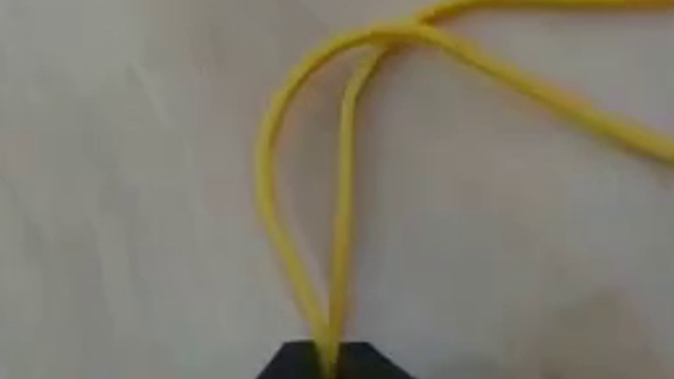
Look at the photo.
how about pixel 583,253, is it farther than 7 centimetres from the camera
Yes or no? Yes.
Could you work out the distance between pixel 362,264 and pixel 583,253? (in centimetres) 2.6 centimetres.
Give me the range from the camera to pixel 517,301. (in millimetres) 102 millimetres.
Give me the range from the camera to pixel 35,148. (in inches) 4.2 inches.
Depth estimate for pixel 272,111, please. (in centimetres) 10.9 centimetres.
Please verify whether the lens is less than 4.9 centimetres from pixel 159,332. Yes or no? No.
